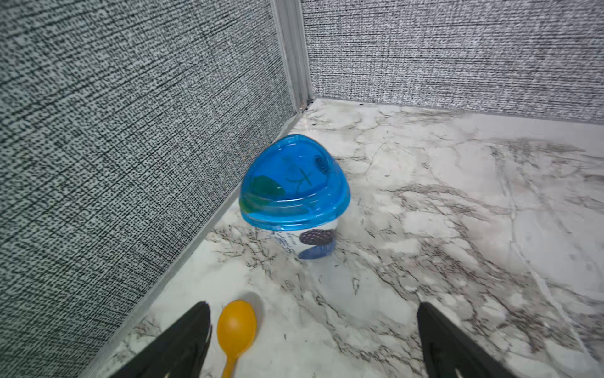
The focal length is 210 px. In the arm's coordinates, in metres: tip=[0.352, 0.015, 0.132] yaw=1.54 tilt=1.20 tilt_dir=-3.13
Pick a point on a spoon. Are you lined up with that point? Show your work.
Spoon: at (236, 327)
Going straight down, the gripper lands at: (326, 351)
Error right in the image ~ -0.083 m
Error up in the image ~ 0.017 m
Image right, in the arm's axes = (cos(yaw), sin(yaw)) = (cos(1.54), sin(1.54)) = (0.031, 1.000)
Image up, in the arm's axes = (-sin(yaw), cos(yaw)) = (-1.000, 0.031)
Move = error right * image right + error up * image up = -0.083 * (0.031, 1.000) + 0.017 * (-1.000, 0.031) = (-0.020, -0.082) m
New position = tip + move = (0.352, 0.015) + (-0.020, -0.082) = (0.332, -0.067) m
Length of the move = sqrt((-0.020)**2 + (-0.082)**2) = 0.084 m
Lined up (within 0.02 m)? 0.084 >= 0.02, so no
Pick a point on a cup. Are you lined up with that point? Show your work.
Cup: at (294, 196)
Going straight down, the gripper lands at: (326, 351)
Error right in the image ~ -0.012 m
Error up in the image ~ 0.080 m
Image right, in the arm's axes = (cos(yaw), sin(yaw)) = (cos(1.54), sin(1.54)) = (0.031, 1.000)
Image up, in the arm's axes = (-sin(yaw), cos(yaw)) = (-1.000, 0.031)
Move = error right * image right + error up * image up = -0.012 * (0.031, 1.000) + 0.080 * (-1.000, 0.031) = (-0.080, -0.010) m
New position = tip + move = (0.352, 0.015) + (-0.080, -0.010) = (0.272, 0.005) m
Length of the move = sqrt((-0.080)**2 + (-0.010)**2) = 0.081 m
Lined up (within 0.02 m)? 0.081 >= 0.02, so no
